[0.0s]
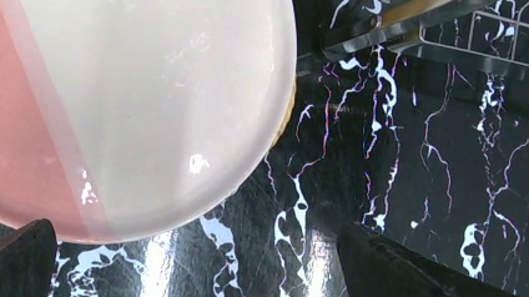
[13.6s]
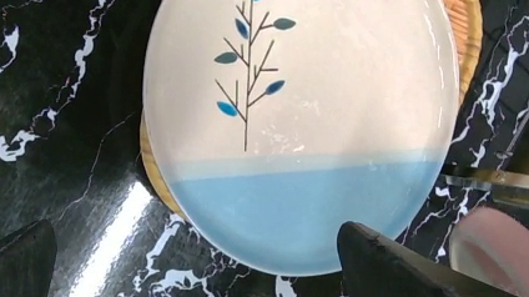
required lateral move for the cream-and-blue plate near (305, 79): right
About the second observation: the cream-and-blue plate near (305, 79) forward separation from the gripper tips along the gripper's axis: 0.13 m
